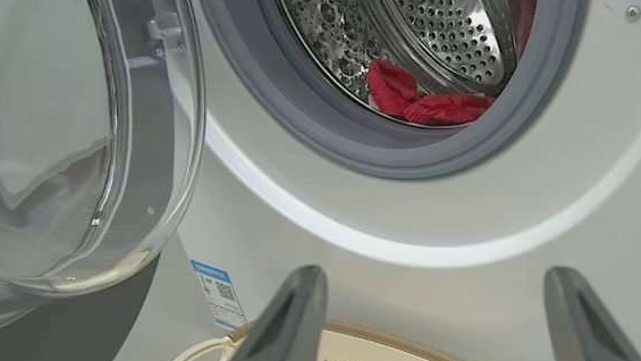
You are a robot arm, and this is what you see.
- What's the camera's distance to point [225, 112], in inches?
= 21.0
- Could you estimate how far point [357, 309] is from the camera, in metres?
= 0.532
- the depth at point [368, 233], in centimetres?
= 49.9
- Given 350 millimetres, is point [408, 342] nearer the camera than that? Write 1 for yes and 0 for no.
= 0
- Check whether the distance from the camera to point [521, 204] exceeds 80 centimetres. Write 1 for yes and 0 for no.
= 0
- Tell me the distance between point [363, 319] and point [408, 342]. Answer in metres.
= 0.058
